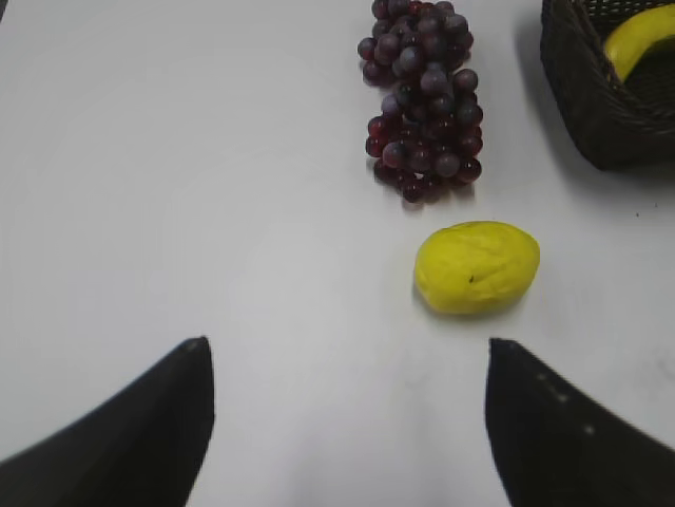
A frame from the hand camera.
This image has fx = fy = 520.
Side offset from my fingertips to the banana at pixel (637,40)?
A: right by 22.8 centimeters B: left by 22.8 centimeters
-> A: right by 22.8 centimeters
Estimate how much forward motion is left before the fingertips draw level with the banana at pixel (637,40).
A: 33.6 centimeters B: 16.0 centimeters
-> A: 33.6 centimeters
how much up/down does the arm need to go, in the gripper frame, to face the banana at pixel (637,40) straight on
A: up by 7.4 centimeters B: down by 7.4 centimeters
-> A: up by 7.4 centimeters
